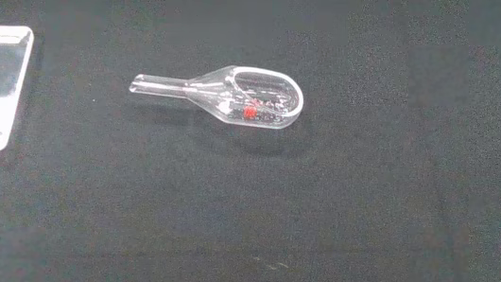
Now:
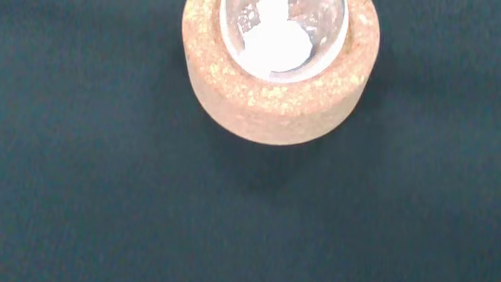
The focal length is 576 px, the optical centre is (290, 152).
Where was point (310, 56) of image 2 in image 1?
out of view
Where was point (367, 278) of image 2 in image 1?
out of view
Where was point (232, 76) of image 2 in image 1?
out of view
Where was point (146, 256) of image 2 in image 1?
out of view
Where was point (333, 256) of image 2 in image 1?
out of view
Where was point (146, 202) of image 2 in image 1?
out of view
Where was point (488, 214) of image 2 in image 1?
out of view
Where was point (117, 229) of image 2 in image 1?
out of view
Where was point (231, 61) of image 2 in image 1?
out of view
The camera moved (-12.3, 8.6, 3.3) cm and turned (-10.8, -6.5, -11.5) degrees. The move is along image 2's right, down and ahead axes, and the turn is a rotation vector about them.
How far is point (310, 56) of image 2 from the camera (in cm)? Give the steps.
In image 1: out of view, so can't triangulate
Estimated depth ≈ 21.6 cm
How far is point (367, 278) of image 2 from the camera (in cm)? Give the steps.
In image 1: out of view, so can't triangulate
Estimated depth ≈ 22.3 cm
